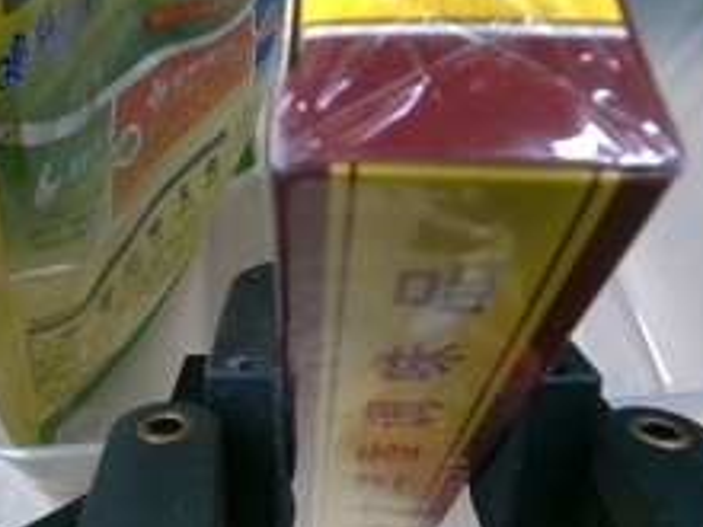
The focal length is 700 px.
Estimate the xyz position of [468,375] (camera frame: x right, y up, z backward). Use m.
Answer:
(0.011, -0.010, -0.065)

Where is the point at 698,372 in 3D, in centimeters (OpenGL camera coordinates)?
(11.8, -3.7, -24.5)

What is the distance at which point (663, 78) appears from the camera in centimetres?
25.6

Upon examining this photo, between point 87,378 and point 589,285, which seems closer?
point 589,285

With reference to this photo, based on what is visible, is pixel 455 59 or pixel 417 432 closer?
pixel 455 59

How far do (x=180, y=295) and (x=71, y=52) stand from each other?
0.512 feet

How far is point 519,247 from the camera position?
49 mm

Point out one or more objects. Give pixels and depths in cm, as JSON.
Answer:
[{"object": "yellow-green pouch", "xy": [91, 122], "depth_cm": 11.5}, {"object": "red-and-yellow box", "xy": [458, 279], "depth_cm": 5.2}]

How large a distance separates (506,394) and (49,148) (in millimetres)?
76

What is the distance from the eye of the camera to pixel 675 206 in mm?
258

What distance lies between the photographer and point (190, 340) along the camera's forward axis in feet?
0.785

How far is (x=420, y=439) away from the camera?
75 millimetres

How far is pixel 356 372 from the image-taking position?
0.206 feet

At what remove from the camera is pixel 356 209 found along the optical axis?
0.046 metres

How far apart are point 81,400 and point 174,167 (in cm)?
7.1

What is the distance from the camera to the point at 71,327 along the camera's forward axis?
14.7cm

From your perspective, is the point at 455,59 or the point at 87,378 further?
the point at 87,378

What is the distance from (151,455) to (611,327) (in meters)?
0.224
